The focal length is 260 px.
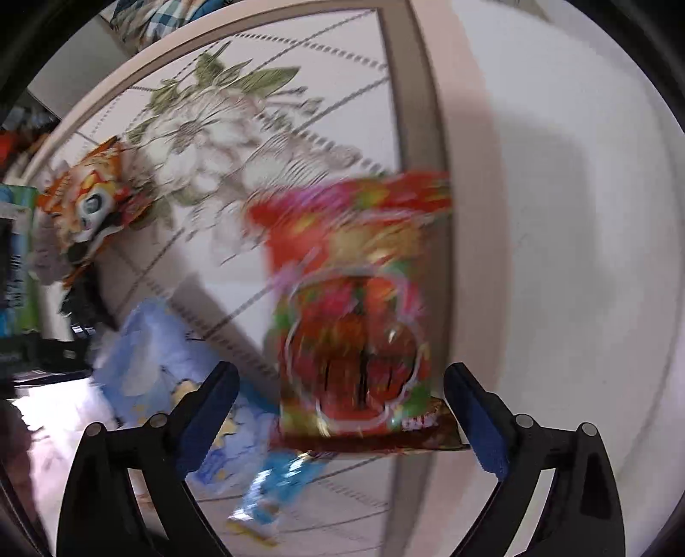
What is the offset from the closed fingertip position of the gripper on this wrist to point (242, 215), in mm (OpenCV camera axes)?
(-53, -76, 0)

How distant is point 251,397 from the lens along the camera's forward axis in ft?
0.413

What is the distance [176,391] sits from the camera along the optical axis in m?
0.120

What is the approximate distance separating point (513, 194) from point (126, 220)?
0.770ft

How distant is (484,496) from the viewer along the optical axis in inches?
5.37

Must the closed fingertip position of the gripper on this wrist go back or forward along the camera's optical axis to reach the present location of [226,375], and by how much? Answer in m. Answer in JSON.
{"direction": "back", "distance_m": 0.037}

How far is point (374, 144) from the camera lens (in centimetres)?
11.5

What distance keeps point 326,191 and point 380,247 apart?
0.123 feet

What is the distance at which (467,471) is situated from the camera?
0.135m

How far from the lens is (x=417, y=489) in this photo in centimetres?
14.1

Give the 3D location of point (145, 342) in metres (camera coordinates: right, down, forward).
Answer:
(-0.112, 0.030, 0.120)

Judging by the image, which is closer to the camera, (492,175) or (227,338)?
(492,175)

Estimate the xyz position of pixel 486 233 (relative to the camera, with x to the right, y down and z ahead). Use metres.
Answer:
(0.072, -0.028, 0.114)

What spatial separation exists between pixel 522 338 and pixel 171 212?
0.219 m

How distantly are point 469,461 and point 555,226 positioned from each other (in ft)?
0.509

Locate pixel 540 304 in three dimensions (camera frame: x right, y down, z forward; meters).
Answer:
(0.109, 0.007, 0.114)

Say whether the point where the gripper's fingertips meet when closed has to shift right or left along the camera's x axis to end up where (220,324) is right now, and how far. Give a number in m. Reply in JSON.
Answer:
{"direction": "left", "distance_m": 0.070}

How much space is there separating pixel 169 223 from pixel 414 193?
0.143 metres

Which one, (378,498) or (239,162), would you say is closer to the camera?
(239,162)

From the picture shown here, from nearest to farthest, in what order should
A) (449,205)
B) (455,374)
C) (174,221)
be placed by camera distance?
1. (455,374)
2. (449,205)
3. (174,221)

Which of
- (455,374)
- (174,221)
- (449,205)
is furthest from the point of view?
(174,221)

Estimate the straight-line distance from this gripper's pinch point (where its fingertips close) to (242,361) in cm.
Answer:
5.9

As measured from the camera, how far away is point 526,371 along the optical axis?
12.0cm

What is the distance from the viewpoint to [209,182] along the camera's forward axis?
0.425 ft

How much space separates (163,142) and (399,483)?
0.932ft

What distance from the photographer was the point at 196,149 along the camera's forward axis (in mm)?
128
